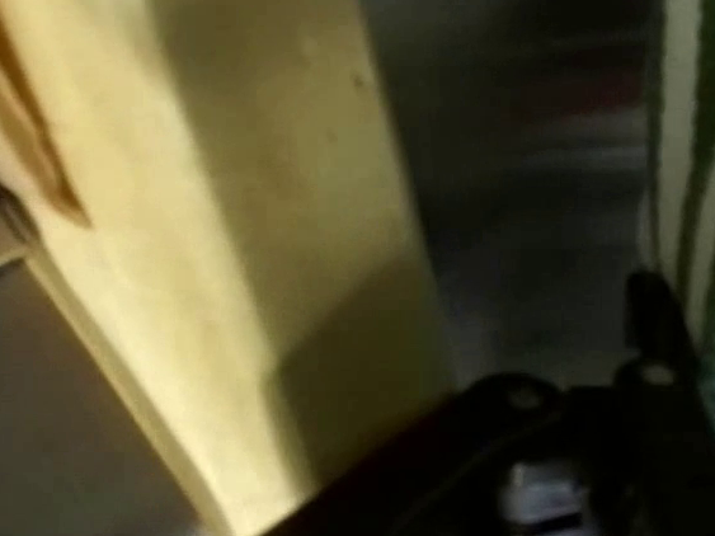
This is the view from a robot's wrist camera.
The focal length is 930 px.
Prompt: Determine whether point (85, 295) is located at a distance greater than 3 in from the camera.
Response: Yep

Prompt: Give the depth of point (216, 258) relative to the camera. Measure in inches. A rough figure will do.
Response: The camera is separated from point (216, 258) by 4 in.

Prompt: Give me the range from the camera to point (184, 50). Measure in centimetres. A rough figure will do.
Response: Looking through the camera, point (184, 50) is about 9 cm away.

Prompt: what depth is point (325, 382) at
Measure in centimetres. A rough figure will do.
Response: The camera sees point (325, 382) at a depth of 12 cm.

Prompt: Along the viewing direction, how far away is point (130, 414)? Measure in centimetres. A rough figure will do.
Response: From where the picture was taken, point (130, 414) is about 14 cm away.

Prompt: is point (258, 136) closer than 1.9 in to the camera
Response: Nope

